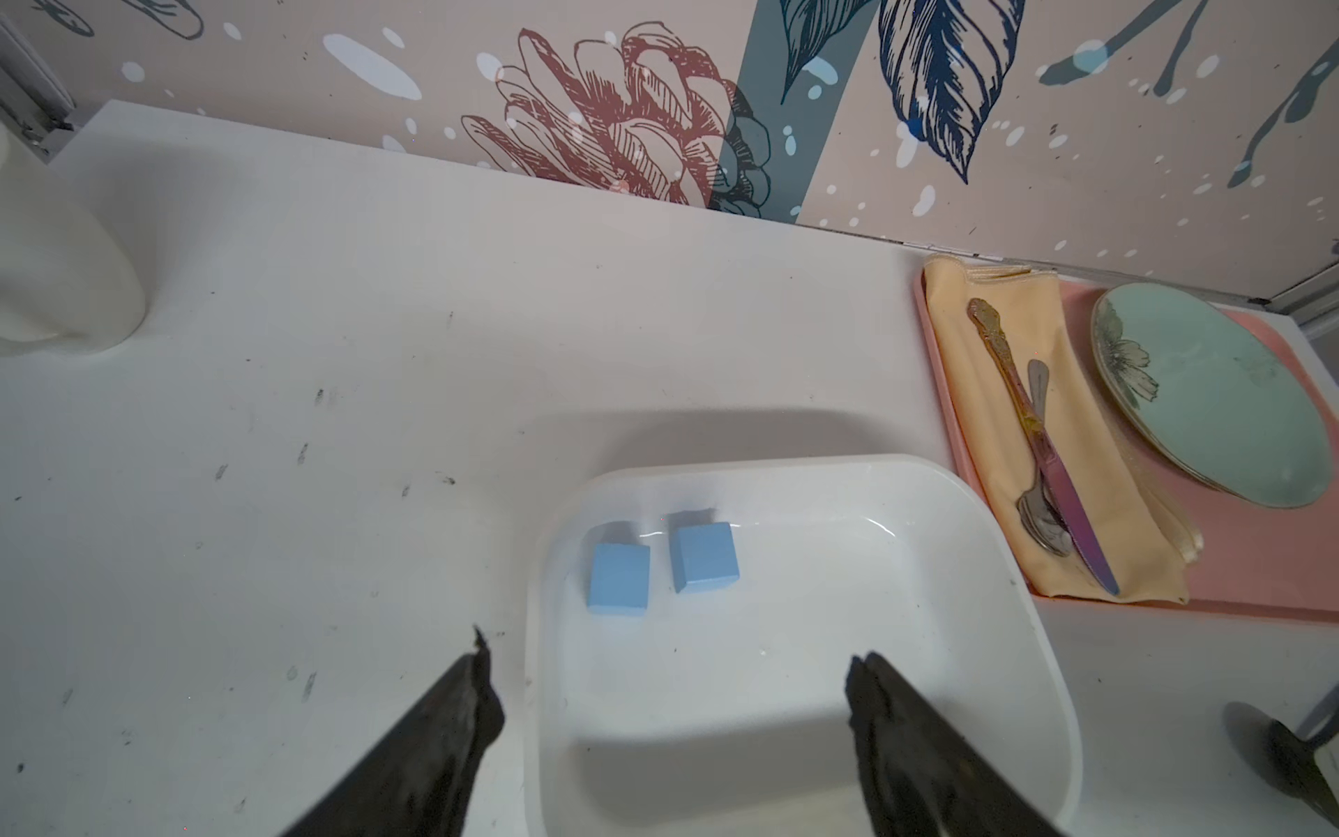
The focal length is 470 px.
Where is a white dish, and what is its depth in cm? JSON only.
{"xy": [796, 464], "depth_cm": 24.9}
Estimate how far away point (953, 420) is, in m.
0.349
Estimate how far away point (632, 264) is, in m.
0.378
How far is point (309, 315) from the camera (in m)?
0.313
